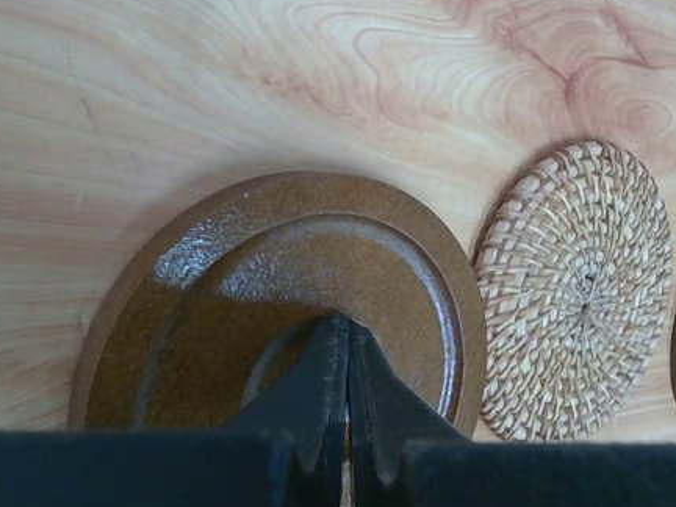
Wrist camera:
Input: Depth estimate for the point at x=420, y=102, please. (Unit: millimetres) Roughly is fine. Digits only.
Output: 161
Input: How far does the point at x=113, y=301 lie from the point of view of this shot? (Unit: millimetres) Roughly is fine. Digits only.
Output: 123
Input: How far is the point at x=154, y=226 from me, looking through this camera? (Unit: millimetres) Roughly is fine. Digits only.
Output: 128
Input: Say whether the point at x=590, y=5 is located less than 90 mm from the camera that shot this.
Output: no
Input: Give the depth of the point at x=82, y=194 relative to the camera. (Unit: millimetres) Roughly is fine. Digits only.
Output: 120
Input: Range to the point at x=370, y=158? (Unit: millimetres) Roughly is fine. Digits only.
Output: 155
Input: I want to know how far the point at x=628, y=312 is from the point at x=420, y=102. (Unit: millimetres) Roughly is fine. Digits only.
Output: 121
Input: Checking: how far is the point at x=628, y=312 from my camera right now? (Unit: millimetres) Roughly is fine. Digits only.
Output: 222
